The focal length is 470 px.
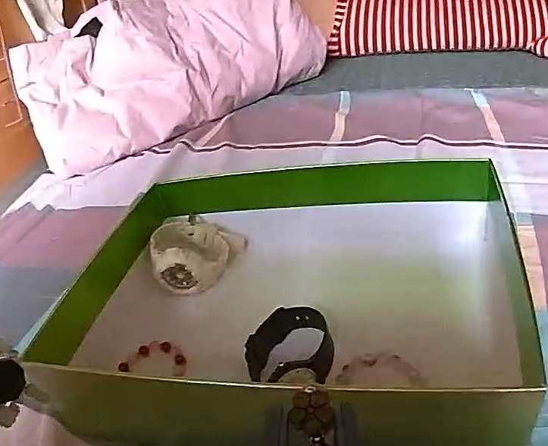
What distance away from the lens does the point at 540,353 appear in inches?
6.45

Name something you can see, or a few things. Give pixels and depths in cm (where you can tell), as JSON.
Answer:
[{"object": "pink bead bracelet", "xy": [378, 372]}, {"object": "green box", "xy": [292, 422]}, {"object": "black watch", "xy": [289, 340], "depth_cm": 30.6}, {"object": "white watch", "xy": [188, 261], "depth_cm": 35.2}, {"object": "red bead bracelet", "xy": [159, 354]}]

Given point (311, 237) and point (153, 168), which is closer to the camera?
point (311, 237)

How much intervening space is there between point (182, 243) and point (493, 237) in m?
0.242

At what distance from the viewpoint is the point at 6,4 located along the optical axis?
68.1 cm

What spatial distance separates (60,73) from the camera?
710 millimetres

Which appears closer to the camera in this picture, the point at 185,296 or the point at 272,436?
the point at 272,436

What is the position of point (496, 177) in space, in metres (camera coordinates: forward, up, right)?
(0.290, 0.035, 0.148)

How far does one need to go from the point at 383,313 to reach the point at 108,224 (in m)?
0.354

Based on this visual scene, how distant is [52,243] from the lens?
52.6cm

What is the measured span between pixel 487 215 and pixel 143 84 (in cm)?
56.3

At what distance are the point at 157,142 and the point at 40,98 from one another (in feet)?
0.755

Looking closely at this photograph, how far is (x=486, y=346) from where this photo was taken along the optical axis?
26.0 cm

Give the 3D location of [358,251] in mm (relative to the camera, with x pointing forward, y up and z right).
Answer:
(368, -22, 67)

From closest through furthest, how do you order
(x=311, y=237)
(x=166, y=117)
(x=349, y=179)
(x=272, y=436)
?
(x=272, y=436) → (x=349, y=179) → (x=311, y=237) → (x=166, y=117)

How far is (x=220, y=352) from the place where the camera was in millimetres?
309

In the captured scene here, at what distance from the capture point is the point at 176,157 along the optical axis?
2.069 ft

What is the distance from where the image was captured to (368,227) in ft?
1.202
